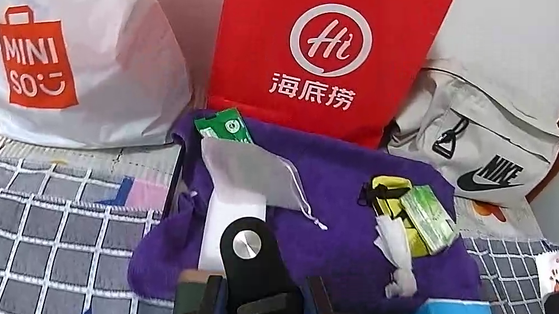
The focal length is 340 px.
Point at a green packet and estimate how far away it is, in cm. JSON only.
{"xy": [227, 124], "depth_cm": 38.3}
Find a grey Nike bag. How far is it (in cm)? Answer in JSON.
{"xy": [463, 122], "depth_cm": 39.9}
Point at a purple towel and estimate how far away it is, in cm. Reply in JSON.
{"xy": [341, 253], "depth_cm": 34.4}
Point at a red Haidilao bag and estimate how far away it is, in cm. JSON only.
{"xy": [332, 19], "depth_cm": 30.2}
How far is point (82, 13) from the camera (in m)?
0.207
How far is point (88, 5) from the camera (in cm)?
20.5
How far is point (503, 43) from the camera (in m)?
0.422
